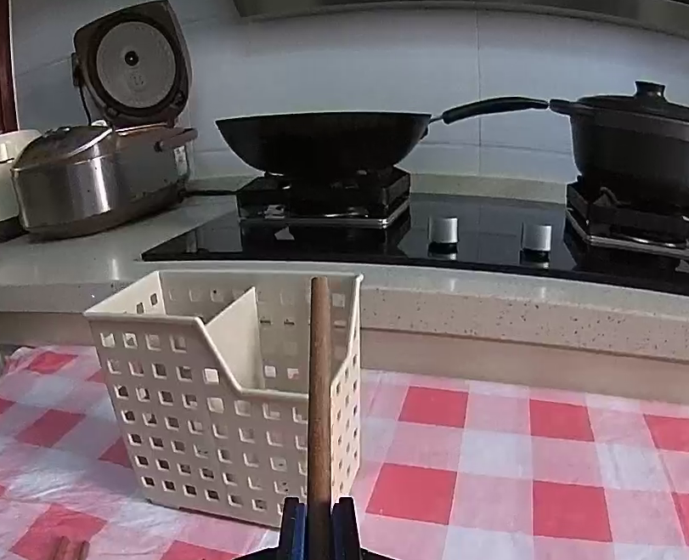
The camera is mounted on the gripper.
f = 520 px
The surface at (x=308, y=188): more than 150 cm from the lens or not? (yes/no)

No

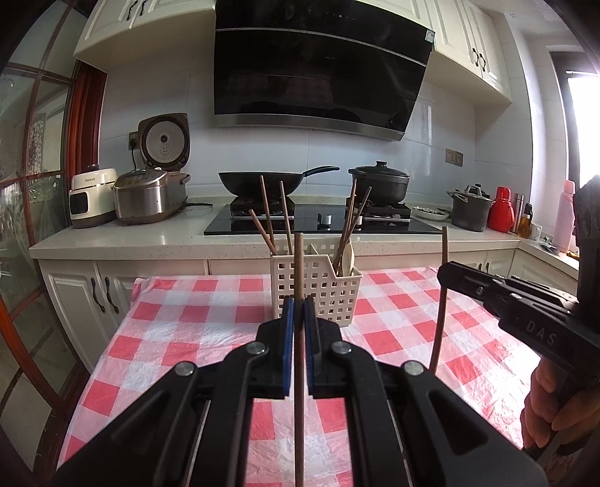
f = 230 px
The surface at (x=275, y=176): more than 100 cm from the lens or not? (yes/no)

No

